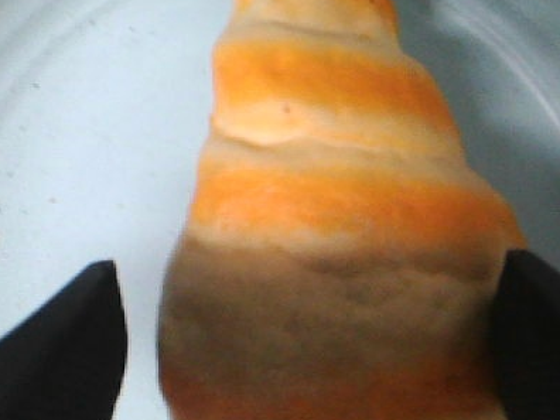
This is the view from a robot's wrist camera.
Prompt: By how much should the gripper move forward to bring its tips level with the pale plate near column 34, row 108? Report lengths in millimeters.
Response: 76 millimeters

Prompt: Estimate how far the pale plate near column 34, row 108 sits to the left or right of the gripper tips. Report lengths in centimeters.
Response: Left by 7.5 centimeters

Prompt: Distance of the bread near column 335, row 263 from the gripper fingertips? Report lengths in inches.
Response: 0.6 inches

